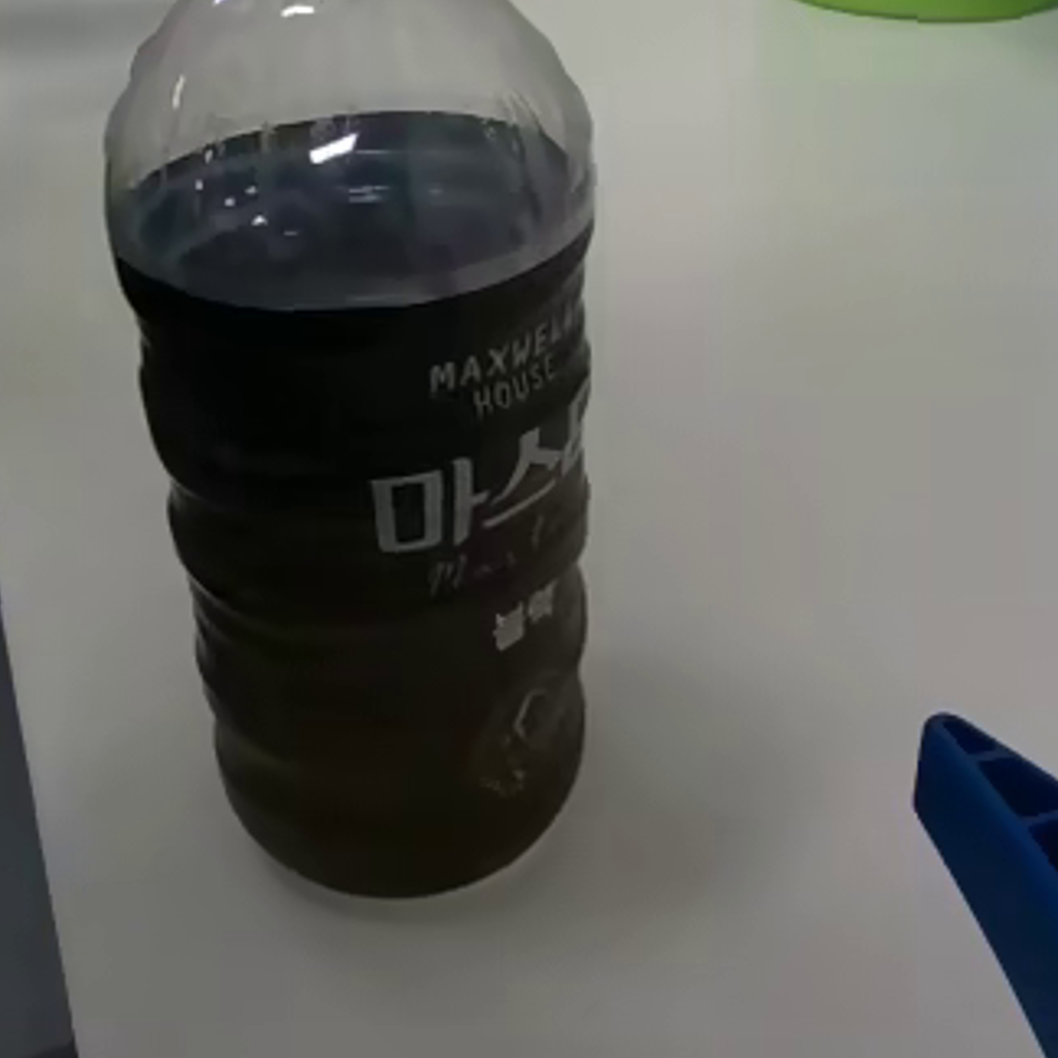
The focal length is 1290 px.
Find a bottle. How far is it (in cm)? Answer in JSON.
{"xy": [357, 334], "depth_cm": 15.7}
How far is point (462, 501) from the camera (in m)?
0.175
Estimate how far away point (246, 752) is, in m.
0.213
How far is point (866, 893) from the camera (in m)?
0.220
